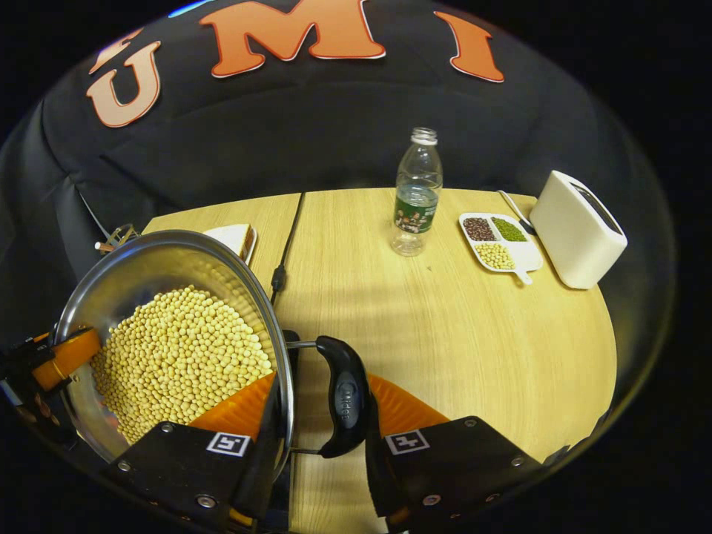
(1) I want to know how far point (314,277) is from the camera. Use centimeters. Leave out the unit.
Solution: 37.9
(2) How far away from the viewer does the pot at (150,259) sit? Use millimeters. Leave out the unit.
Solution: 157
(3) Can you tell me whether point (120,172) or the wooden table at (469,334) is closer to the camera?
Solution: wooden table at (469,334)
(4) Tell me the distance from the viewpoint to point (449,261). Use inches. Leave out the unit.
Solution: 15.3
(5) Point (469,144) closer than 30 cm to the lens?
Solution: no
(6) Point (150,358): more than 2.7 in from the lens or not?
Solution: yes
